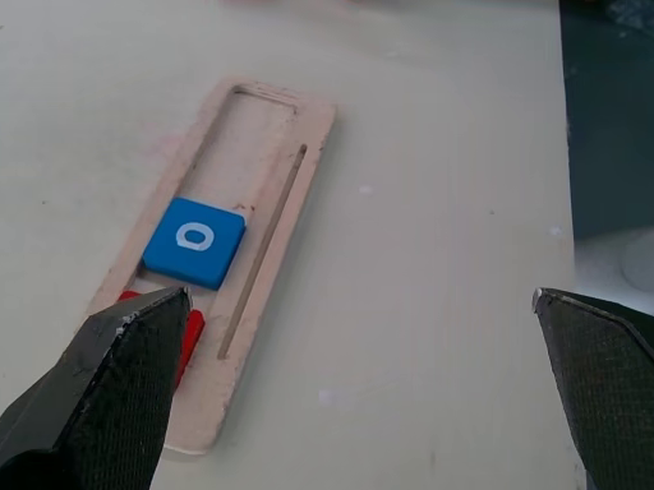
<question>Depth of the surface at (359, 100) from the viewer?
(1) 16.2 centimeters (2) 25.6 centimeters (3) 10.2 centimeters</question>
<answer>(2)</answer>
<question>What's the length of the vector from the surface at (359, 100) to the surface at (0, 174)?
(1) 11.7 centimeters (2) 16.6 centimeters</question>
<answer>(2)</answer>
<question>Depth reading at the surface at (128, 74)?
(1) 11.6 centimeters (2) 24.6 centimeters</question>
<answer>(2)</answer>
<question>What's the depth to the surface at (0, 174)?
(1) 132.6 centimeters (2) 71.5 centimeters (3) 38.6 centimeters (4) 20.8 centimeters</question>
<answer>(4)</answer>
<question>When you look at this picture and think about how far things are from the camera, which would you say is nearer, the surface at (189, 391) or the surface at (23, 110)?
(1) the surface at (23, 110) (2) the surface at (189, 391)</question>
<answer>(2)</answer>
